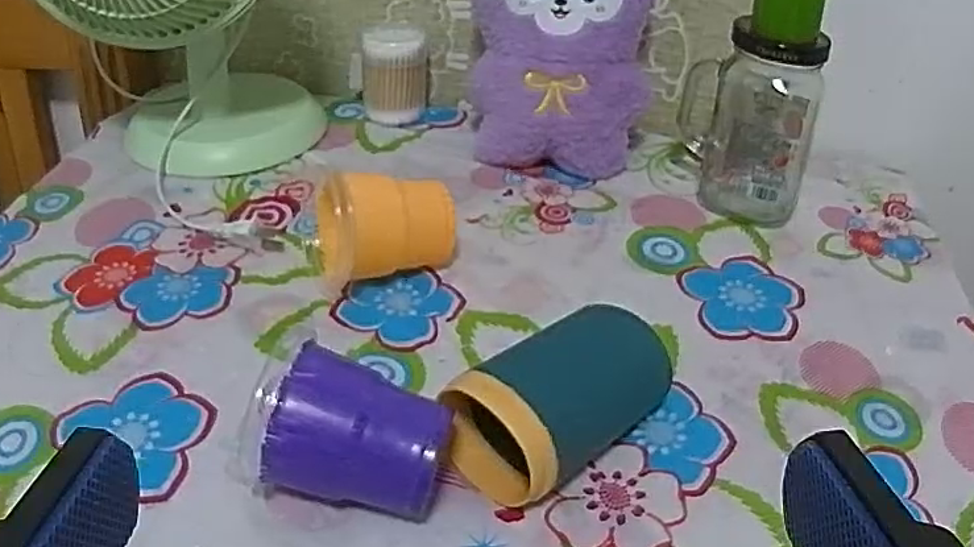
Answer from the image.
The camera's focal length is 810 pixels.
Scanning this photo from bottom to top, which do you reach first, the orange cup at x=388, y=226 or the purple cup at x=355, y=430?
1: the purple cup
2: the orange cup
1
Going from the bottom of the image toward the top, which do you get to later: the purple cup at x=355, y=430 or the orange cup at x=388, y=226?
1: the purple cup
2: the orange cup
2
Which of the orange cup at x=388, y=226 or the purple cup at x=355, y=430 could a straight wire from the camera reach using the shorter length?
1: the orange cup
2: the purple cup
2
